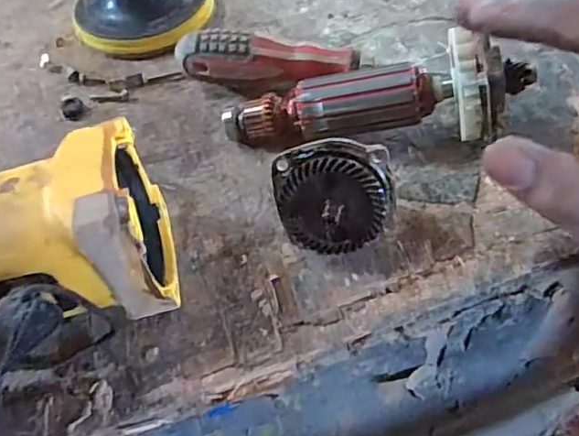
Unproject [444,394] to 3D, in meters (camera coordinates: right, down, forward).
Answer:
(0.092, 0.105, 0.338)

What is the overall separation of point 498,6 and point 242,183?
14.8cm

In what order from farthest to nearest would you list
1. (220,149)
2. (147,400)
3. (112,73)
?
(112,73), (220,149), (147,400)

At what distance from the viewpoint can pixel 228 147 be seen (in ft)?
1.028

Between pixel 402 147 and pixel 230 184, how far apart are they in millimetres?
92

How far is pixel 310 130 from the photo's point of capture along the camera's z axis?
0.950 ft

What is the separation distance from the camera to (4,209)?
0.219 m

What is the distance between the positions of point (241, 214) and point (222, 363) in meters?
0.078

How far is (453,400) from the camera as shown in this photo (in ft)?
1.169

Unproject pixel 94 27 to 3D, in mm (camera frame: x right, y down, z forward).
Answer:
(-125, -122, 377)

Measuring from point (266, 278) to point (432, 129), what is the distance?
0.407 feet

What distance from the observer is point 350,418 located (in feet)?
1.028

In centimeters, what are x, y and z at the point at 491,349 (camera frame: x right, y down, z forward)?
(11.0, 7.1, 30.8)

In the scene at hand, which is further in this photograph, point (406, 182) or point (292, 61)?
point (292, 61)

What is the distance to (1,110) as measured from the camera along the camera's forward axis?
0.352 meters

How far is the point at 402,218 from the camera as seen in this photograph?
27.1 cm

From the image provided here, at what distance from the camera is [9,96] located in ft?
1.175

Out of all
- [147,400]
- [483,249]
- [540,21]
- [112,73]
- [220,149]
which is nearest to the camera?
[540,21]

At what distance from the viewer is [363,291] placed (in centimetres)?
25.1

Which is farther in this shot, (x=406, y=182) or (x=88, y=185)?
(x=406, y=182)

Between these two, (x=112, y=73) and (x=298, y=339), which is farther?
(x=112, y=73)

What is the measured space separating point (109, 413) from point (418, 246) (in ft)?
0.487
